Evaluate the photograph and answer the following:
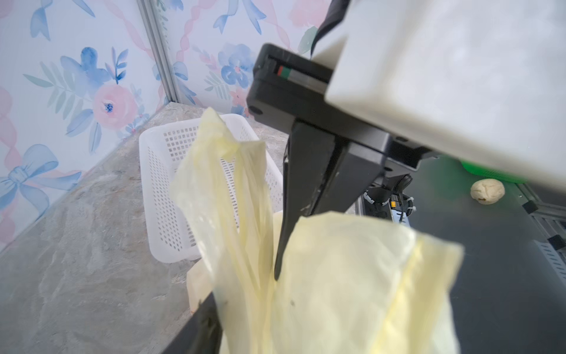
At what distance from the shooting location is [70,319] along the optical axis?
326mm

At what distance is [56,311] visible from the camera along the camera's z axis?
1.083 feet

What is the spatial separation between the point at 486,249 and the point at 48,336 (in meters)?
0.885

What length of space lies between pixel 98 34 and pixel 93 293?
22.04 inches

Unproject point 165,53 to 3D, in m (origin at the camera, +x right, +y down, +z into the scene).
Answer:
(-0.383, -0.403, 0.672)

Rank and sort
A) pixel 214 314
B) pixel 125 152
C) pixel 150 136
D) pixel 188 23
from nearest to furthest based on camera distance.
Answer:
pixel 214 314 → pixel 150 136 → pixel 125 152 → pixel 188 23

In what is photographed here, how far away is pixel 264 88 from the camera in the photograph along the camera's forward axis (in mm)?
88

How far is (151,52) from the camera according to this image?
651 mm

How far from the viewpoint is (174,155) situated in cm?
53.8

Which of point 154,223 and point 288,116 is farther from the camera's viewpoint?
point 154,223

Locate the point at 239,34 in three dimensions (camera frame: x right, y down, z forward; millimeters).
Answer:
(-118, -414, 600)

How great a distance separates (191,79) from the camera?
2.376ft

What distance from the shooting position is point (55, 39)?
41.6 cm

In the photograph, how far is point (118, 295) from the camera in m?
0.353

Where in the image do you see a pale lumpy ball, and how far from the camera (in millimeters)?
(487, 191), 539 millimeters

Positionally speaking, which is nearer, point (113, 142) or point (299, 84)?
point (299, 84)

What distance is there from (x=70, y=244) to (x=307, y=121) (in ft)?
1.809

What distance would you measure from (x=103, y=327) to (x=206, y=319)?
1.344 ft
